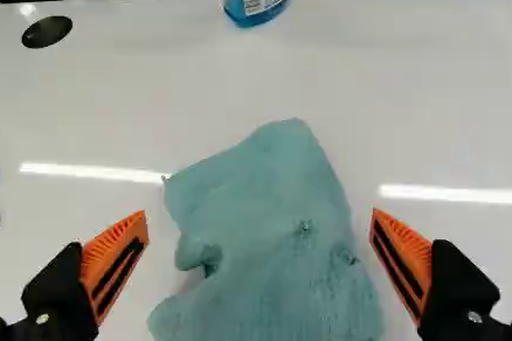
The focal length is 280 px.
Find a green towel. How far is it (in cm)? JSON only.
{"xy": [274, 338], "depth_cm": 19.9}
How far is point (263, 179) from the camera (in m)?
0.271
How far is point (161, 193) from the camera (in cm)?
31.5
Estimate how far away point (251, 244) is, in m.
0.222
